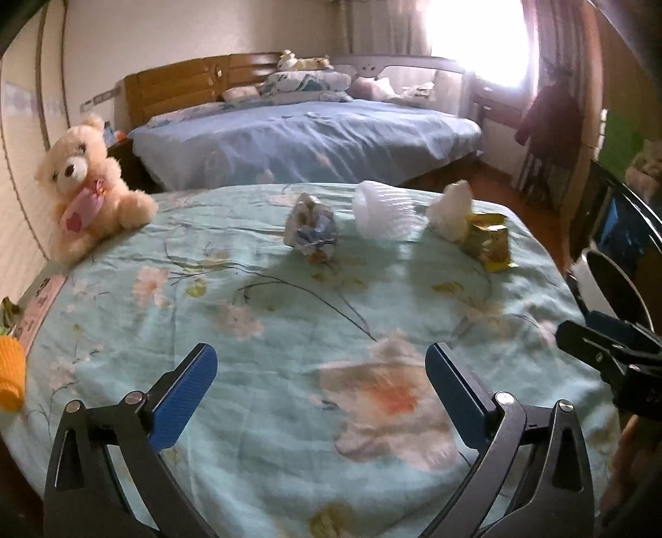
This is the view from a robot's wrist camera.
blue bed position in the image - (306, 137)
pixel of the green floral bedspread - (290, 331)
crumpled foil wrapper pixel - (313, 232)
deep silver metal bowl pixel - Not in frame.
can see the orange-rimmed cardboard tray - No.
